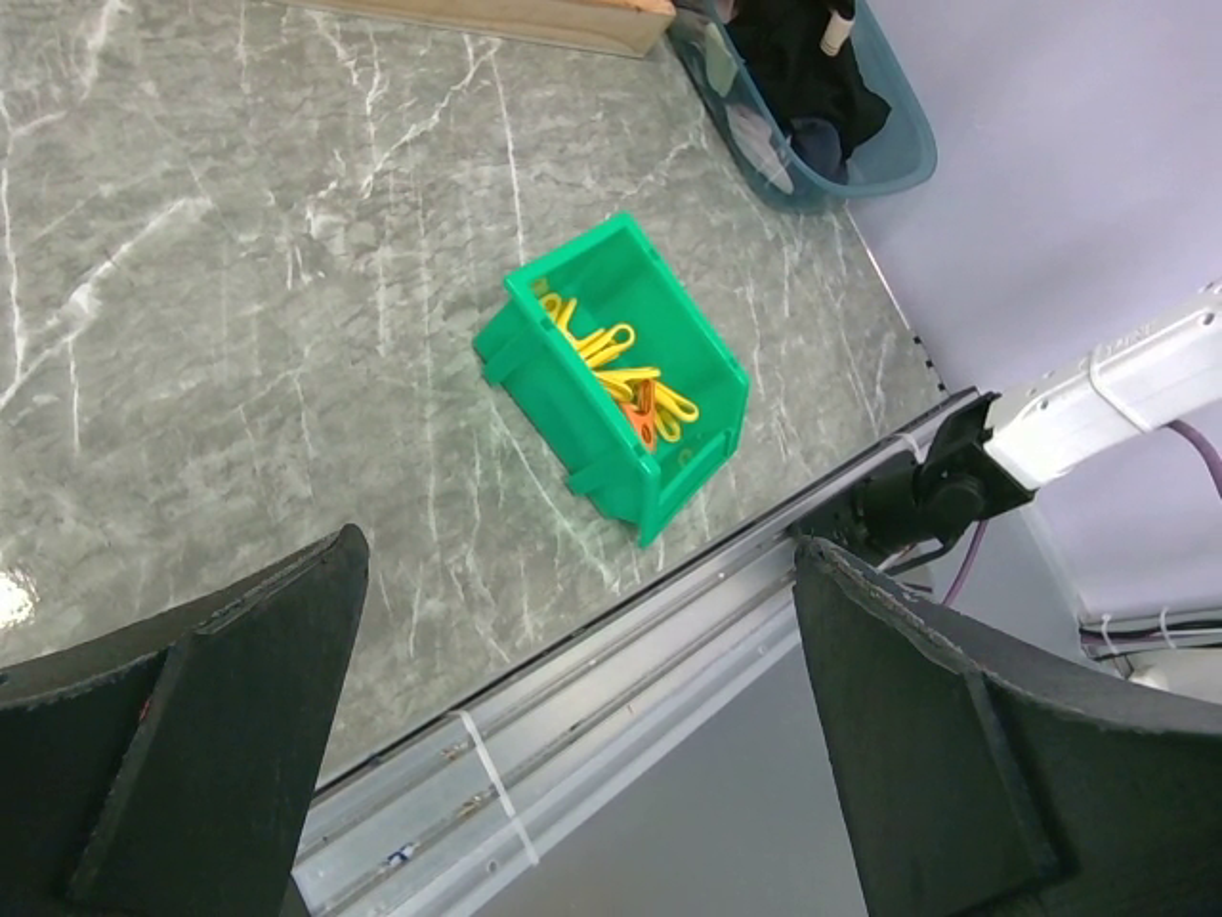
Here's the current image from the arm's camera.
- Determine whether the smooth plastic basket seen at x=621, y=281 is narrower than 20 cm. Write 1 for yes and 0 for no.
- 1
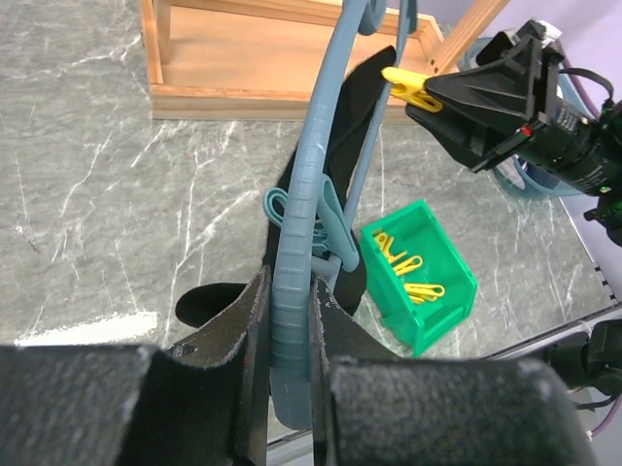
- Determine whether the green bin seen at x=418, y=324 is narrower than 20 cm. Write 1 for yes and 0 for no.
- 1
